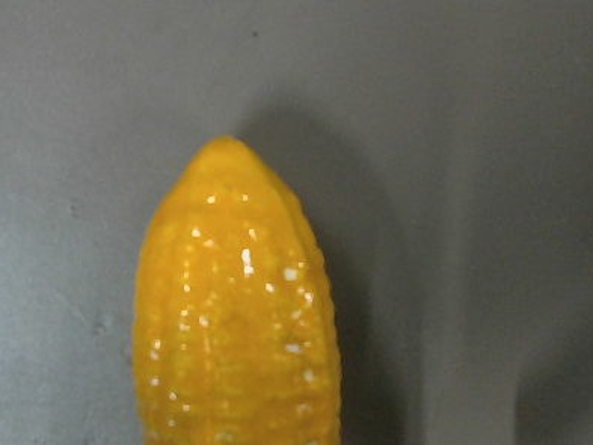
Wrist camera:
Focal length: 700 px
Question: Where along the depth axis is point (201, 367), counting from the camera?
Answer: 0.119 meters

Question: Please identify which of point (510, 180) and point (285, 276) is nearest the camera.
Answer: point (285, 276)

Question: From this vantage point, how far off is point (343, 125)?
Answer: 0.144 meters

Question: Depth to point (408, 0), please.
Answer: 0.139 meters

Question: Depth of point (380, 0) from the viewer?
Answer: 0.138 meters

